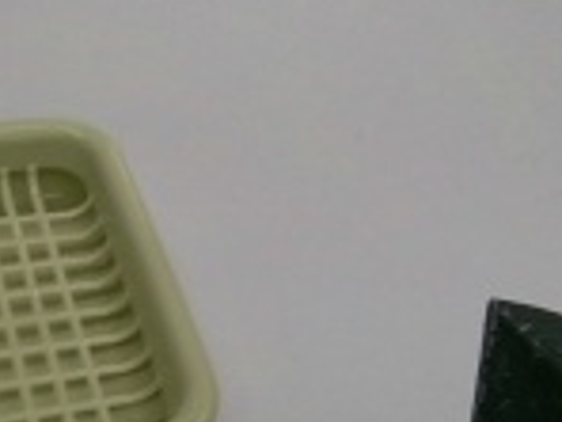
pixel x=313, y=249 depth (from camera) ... 27.9 centimetres
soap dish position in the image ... x=13, y=325
